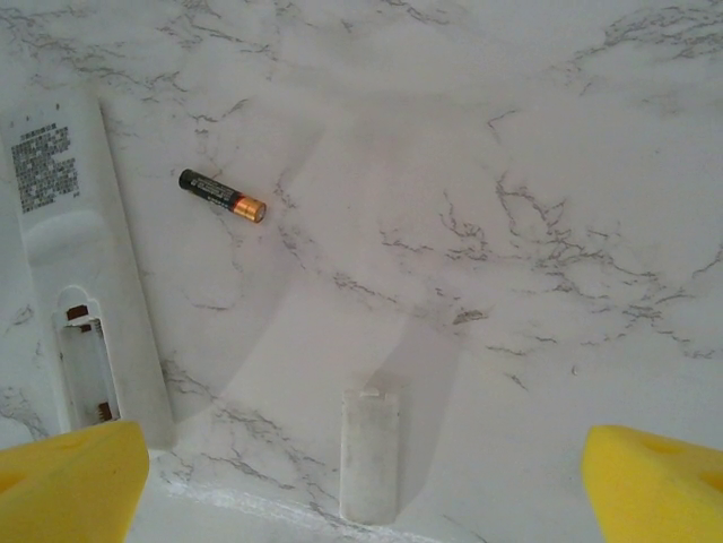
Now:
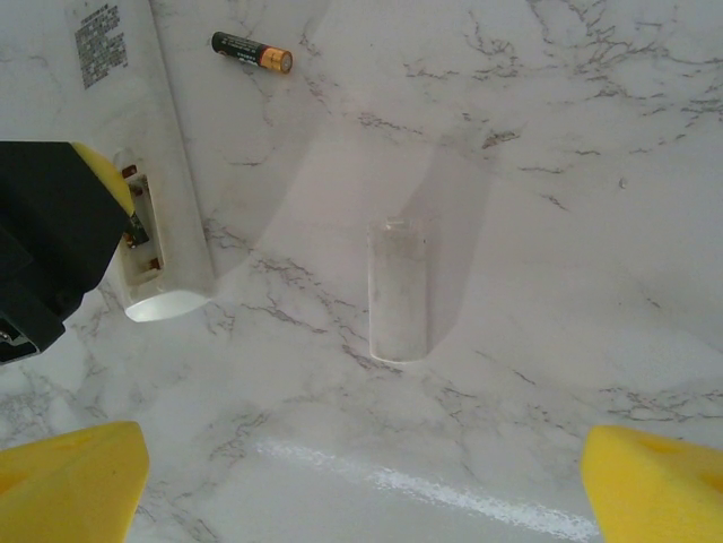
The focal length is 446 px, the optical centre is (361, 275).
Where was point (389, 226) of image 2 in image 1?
[364, 397]
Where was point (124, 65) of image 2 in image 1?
[75, 194]
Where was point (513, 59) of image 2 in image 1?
[483, 244]
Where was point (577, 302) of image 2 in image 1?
[534, 474]
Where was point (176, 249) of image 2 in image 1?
[133, 404]
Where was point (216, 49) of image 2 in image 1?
[182, 186]
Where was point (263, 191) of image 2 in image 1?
[230, 339]
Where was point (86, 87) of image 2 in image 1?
[25, 211]
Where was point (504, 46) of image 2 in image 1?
[475, 231]
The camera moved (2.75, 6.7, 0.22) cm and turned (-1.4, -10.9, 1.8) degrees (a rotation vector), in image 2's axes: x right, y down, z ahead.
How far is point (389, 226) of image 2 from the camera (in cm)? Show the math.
In image 1: (364, 397)
Lens distortion: small
Corrected for the turn = (364, 397) rotated by (1.4, 10.9, -1.8) degrees = (453, 386)
Shift in y = 386 − 226 = 160 px
Pixels from centre = 386 − 275 = 111 px
Depth = (focal length × move down − pixels from centre × move ahead) ÷ shift = (446 × 6.7 − 111 × 0.22) ÷ 160 = (2988.2 − 24.42) ÷ 160 = 2963.78 ÷ 160 = 18.5 cm
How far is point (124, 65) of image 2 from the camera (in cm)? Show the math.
In image 1: (75, 194)
Lens distortion: small
Corrected for the turn = (75, 194) rotated by (1.4, 10.9, -1.8) degrees = (180, 198)
Shift in y = 198 − 65 = 133 px
Pixels from centre = 198 − 275 = -77 px
Depth = (focal length × move down − pixels from centre × move ahead) ÷ shift = (446 × 6.7 − (-77) × 0.22) ÷ 133 = (2988.2 − (-16.94)) ÷ 133 = 3005.14 ÷ 133 = 22.6 cm
